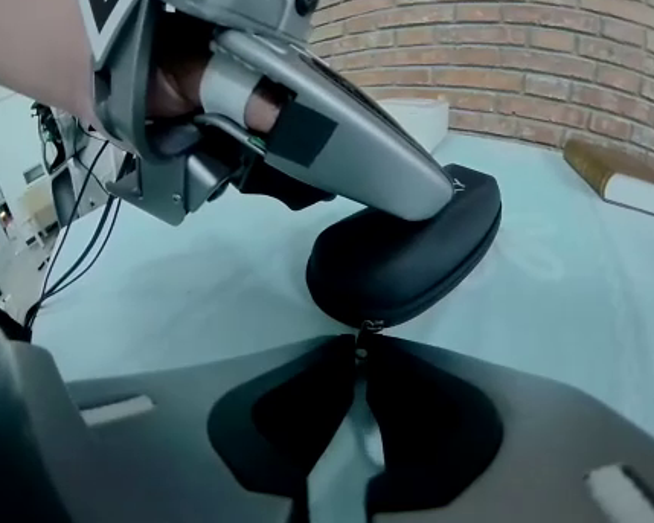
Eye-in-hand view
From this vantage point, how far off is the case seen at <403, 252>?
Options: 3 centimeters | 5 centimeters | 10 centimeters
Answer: 10 centimeters
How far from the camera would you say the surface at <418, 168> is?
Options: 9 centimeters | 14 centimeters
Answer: 9 centimeters
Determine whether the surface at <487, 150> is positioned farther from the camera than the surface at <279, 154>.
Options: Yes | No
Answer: Yes
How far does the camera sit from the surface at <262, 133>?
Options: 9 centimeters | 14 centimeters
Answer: 9 centimeters
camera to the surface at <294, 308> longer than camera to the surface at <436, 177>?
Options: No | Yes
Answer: Yes
